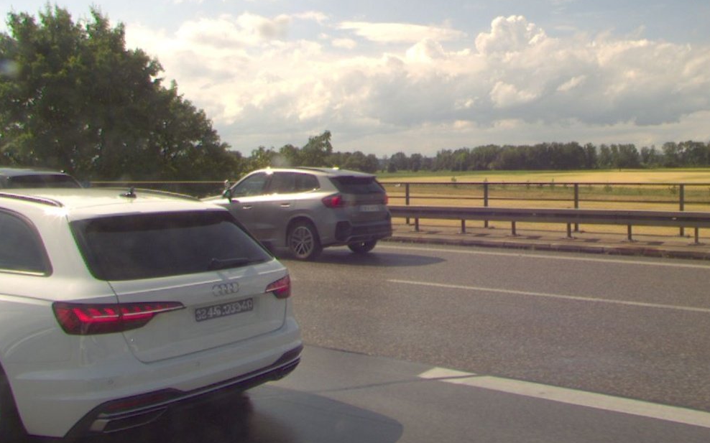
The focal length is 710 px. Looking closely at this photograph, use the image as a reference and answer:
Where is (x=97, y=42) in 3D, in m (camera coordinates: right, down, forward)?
(-11.55, -7.90, 33.33)

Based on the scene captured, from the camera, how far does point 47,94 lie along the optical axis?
104 feet

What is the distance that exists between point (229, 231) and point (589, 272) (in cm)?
732

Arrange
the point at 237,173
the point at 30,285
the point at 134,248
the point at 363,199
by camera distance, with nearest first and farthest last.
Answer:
the point at 30,285 → the point at 134,248 → the point at 363,199 → the point at 237,173

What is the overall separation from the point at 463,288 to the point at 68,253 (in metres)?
6.20

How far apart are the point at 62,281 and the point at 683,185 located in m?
13.1

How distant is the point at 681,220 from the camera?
12956mm

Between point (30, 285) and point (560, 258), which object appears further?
point (560, 258)

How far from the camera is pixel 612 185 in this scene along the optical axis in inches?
588

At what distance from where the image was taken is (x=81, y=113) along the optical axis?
34.3 m

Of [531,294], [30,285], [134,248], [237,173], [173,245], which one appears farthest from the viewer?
[237,173]

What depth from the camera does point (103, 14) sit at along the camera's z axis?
3422cm

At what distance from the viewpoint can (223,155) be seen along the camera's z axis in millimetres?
38138

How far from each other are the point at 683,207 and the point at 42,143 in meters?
29.5

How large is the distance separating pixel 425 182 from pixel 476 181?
5.04ft

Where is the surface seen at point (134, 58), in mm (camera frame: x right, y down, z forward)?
(-9933, -7189, 33357)

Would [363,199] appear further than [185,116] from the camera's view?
No

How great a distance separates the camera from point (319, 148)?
33.8 m

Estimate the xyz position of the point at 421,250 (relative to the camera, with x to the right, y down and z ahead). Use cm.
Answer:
(134, 56, 1393)

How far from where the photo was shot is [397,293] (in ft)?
30.0

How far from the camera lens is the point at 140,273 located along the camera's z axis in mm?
4045

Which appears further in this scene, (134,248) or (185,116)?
(185,116)

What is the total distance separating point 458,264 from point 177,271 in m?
8.07
